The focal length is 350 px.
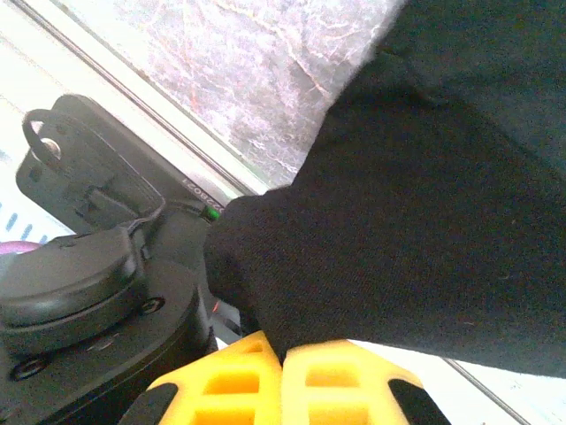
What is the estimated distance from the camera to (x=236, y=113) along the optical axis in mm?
179

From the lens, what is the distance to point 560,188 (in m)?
0.169

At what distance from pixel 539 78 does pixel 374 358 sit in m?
0.158

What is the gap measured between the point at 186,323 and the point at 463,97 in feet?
0.520

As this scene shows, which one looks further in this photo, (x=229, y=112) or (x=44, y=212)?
(x=44, y=212)

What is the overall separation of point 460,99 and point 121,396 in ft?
0.581

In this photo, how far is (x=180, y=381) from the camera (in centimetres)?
6.5

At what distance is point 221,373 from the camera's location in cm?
7.2

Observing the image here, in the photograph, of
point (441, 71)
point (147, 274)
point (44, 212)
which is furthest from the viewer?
point (44, 212)

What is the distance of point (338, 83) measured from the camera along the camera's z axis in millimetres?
168

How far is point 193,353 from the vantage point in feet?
0.286

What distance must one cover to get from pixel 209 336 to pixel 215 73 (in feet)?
0.426

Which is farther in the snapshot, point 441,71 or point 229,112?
point 229,112

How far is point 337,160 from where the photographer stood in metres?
0.171

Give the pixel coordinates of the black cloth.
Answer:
(416, 222)

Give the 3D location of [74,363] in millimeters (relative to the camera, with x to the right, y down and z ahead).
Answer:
(-45, 33, 77)

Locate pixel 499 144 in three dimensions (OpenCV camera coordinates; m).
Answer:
(0.108, -0.034, 0.169)

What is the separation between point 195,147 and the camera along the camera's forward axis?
0.189 meters
